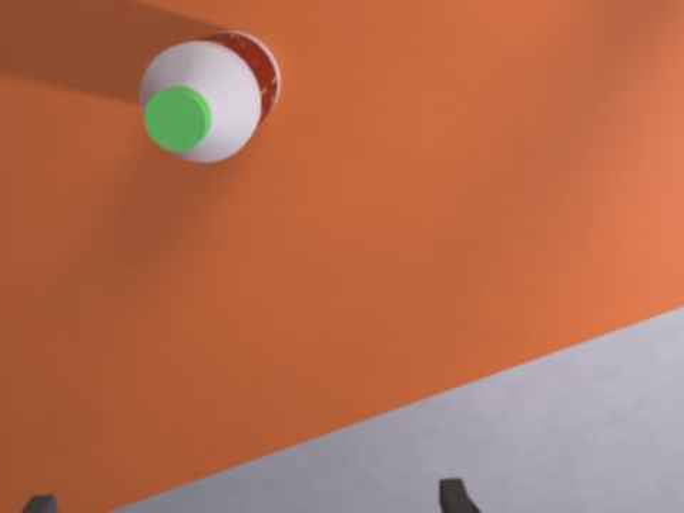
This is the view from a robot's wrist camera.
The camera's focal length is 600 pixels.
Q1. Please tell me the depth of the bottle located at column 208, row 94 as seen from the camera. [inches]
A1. Roughly 12.1 in.

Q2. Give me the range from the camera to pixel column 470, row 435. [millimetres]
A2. Roughly 1332 mm.

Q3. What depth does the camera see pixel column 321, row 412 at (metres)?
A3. Roughly 0.544 m.

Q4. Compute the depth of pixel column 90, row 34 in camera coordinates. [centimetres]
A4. Roughly 41.8 cm.

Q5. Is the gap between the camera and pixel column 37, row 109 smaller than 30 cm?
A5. No.

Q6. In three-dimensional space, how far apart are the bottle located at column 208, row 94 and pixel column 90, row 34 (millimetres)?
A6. Roughly 171 mm.

